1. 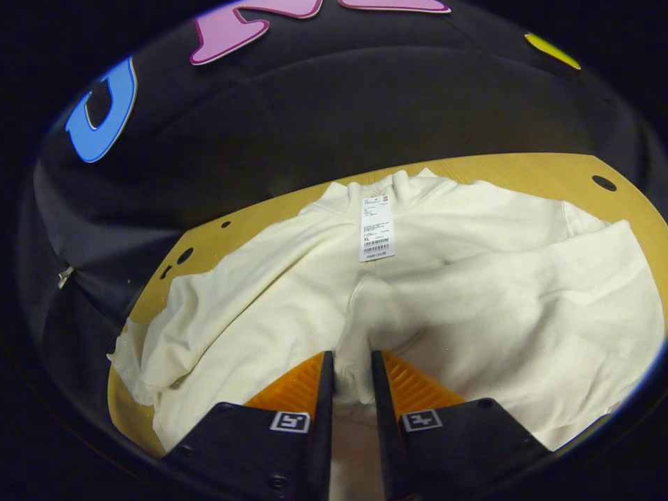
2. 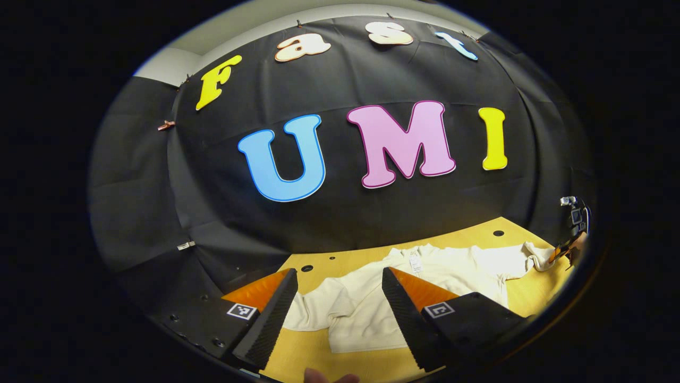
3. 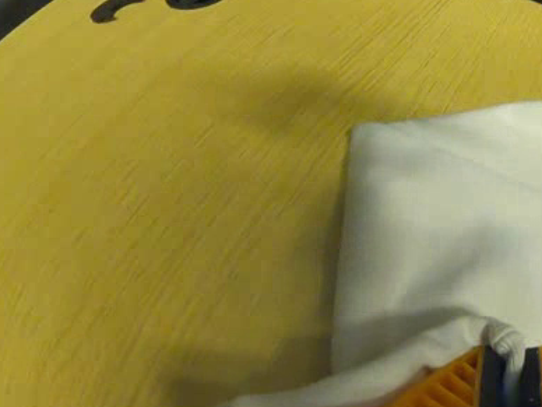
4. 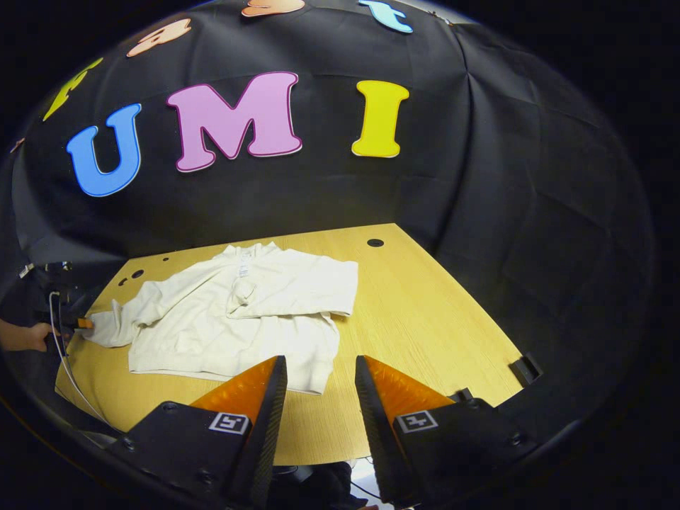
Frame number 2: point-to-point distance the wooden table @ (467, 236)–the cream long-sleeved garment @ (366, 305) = 53.7 cm.
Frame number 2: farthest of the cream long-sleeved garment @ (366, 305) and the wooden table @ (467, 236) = The wooden table.
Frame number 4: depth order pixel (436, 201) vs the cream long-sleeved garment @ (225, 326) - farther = Pixel (436, 201).
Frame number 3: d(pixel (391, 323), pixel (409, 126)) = 10.5 cm.
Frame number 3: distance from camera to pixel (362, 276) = 16.8 cm.
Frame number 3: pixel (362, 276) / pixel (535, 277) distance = 6.8 cm.
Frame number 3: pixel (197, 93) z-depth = 26.4 cm.
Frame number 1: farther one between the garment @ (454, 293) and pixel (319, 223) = Pixel (319, 223).
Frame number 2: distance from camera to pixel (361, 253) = 71.7 cm.
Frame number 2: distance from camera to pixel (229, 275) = 66.4 cm.
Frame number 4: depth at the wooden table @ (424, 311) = 46.8 cm.
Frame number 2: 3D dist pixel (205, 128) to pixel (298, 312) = 90.9 cm.
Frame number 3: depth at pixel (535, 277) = 15.0 cm.
